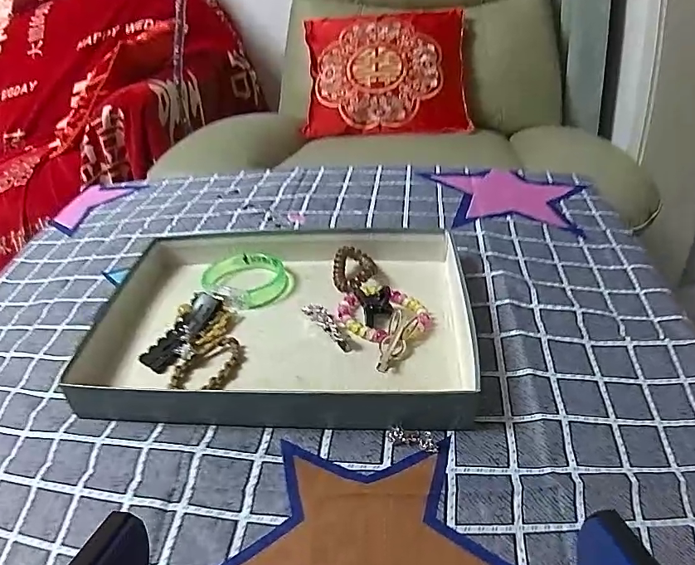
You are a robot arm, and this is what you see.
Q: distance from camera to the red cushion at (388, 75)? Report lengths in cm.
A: Around 117.1 centimetres
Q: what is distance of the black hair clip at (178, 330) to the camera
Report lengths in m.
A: Around 0.398 metres
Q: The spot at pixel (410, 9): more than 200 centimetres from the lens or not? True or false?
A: False
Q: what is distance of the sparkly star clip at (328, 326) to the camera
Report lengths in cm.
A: Around 40.0 centimetres
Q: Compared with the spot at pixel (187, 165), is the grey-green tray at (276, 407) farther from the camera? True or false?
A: False
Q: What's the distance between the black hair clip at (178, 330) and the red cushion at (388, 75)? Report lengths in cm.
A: Around 97.2 centimetres
